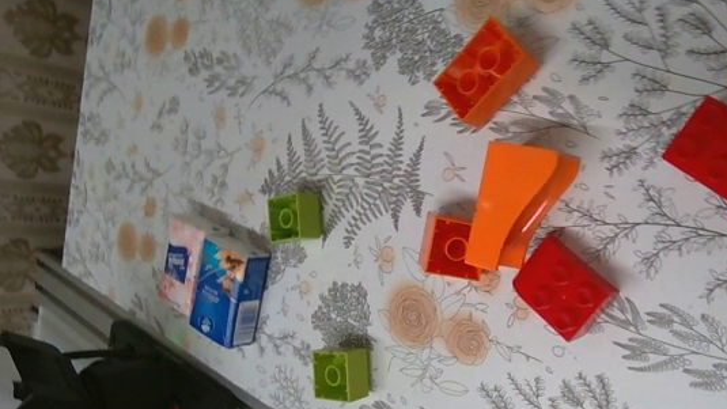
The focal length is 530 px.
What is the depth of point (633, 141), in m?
0.257
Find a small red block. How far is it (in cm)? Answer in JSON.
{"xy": [564, 287], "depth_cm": 25.7}
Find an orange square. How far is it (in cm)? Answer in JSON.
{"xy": [483, 69], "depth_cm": 28.1}
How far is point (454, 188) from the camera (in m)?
0.315
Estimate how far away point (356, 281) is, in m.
0.358
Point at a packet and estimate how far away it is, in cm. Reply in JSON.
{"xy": [218, 284], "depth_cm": 39.9}
